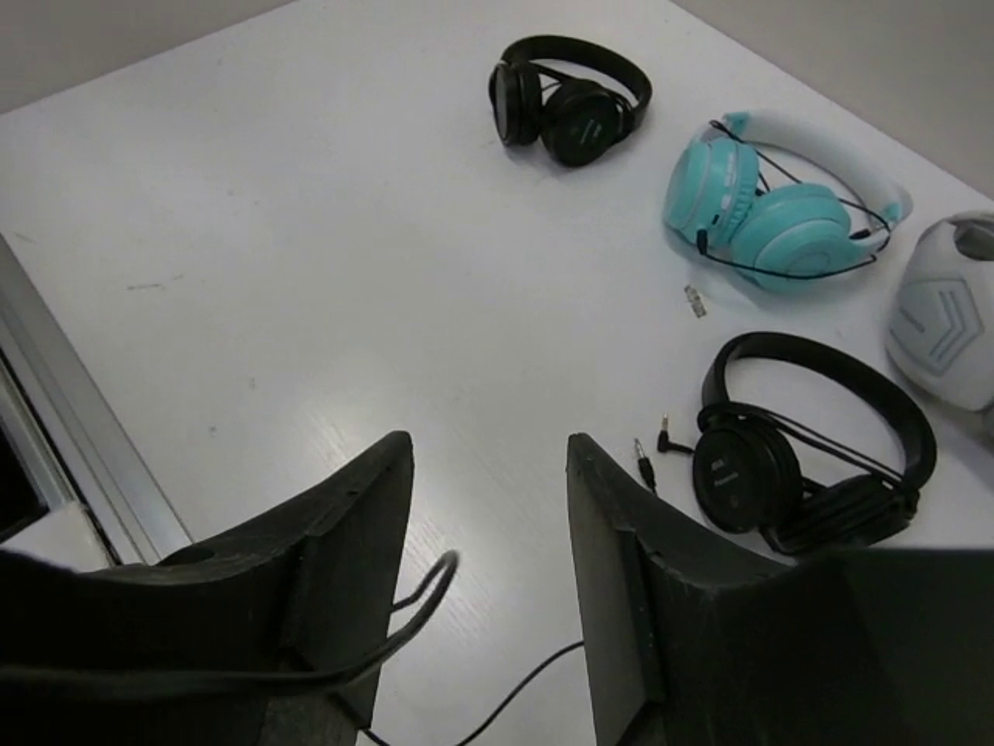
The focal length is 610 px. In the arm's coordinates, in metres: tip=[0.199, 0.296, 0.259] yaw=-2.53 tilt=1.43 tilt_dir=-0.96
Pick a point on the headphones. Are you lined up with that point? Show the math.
Headphones: pixel (584, 117)
Going straight down, the gripper lands at: (491, 620)
Error right in the picture ~ 0.069 m
Error up in the picture ~ 0.385 m
Picture right, in the arm's axes = (cos(yaw), sin(yaw)) = (cos(-2.53), sin(-2.53)) = (-0.819, -0.574)
Picture up, in the arm's axes = (-sin(yaw), cos(yaw)) = (0.574, -0.819)
Move = error right * picture right + error up * picture up = 0.069 * (-0.819, -0.574) + 0.385 * (0.574, -0.819) = (0.164, -0.355) m
Target = tip + move = (0.199, 0.296) + (0.164, -0.355) = (0.363, -0.059) m
Length of the move = sqrt(0.164**2 + (-0.355)**2) = 0.391 m
Lined up (within 0.02 m)? 0.391 >= 0.02, so no
